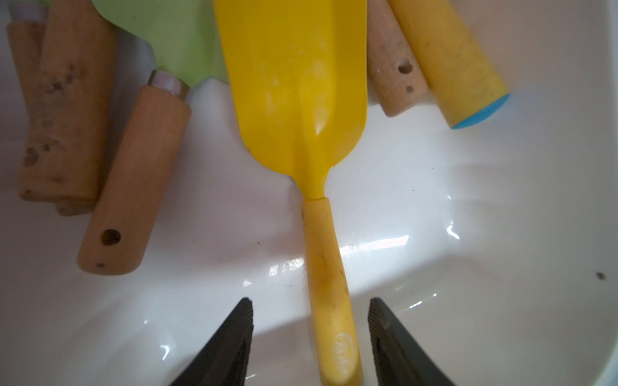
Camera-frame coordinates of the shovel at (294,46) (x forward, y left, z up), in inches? (3.6, 0.2, 2.3)
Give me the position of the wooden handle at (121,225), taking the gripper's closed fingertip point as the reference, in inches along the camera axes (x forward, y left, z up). (-0.1, 3.2, 1.4)
